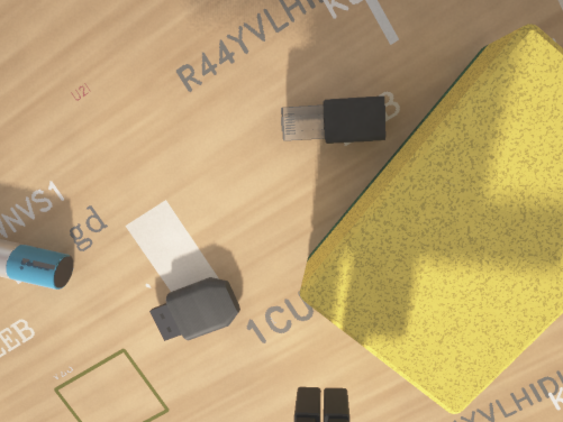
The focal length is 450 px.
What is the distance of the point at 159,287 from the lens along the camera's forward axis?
0.19 m

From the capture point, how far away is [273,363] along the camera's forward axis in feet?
0.62

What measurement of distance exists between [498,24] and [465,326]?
0.10 metres

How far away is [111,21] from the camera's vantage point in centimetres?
17.2

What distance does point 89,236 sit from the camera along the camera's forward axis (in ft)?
0.62

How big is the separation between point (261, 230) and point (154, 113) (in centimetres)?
6.0

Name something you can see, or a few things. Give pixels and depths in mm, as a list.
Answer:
- battery (9,259): 180 mm
- sponge (490,219): 131 mm
- plug (197,310): 180 mm

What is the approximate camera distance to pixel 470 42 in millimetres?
157

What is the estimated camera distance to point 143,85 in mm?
175

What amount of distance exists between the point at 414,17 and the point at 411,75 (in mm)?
20

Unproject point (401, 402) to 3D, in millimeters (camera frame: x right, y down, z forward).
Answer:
(50, 80, 186)

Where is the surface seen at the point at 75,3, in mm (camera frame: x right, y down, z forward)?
(-75, -76, 172)

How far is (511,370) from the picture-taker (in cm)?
17.8

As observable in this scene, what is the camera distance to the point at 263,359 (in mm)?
190
